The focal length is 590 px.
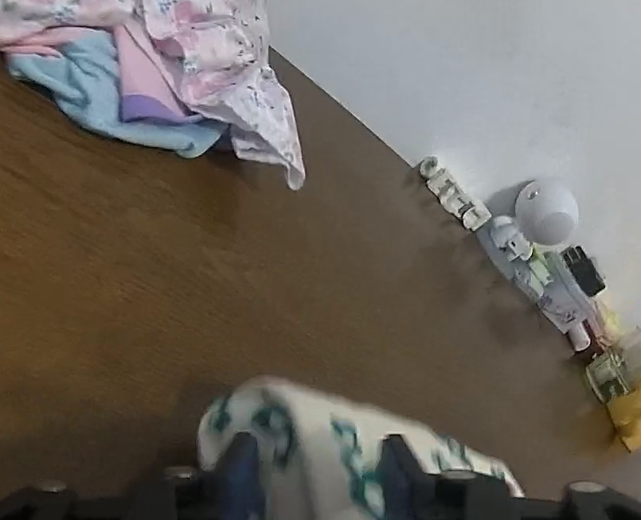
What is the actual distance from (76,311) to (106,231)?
0.05 meters

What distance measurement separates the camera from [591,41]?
612 millimetres

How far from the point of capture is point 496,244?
2.428 ft

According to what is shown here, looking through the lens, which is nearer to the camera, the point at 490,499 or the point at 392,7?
the point at 490,499

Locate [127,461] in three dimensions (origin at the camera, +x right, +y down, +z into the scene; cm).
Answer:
(-6.2, 6.4, 17.6)

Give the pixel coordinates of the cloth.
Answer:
[315, 449]

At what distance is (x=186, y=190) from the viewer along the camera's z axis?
0.30 m

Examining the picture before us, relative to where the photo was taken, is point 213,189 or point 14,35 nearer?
point 14,35

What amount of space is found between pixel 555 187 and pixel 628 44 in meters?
0.21

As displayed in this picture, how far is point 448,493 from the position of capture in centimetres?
10.2

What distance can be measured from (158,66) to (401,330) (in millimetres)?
231

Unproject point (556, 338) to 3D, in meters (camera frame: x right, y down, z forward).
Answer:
(0.332, 0.106, 0.782)

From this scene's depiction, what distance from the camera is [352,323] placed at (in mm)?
349

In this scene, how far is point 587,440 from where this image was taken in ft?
2.03

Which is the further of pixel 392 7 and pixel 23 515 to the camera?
pixel 392 7

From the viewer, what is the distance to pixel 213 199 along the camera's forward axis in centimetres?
31.1

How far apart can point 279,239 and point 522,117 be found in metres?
0.46

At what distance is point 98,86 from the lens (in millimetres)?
259
